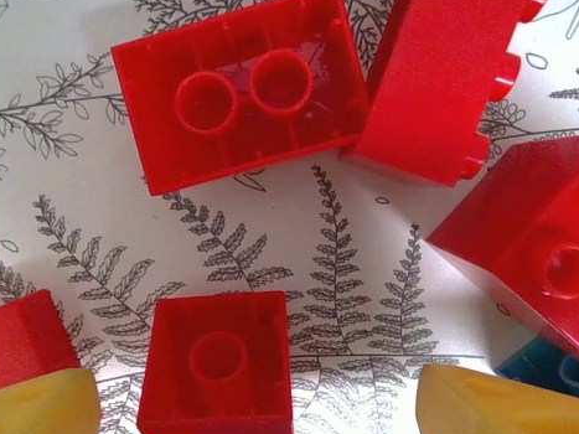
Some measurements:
sideways move needed to align with the red plastic brick seen at [215, 406]?
Answer:
Left 0.9cm
After a 4cm push forward along its pointing axis, is the end effector still shy of the small red lego seen at [16, 341]? Answer yes or no.
Answer:
No
In the tool frame, what's the up-or-down component of the offset to the red plastic brick seen at [215, 406] from the tool axis?
Answer:
Down 0.7cm
Does the ray from the fingers go within 3cm of the small red lego seen at [16, 341]? Answer yes or no.
Answer:
No
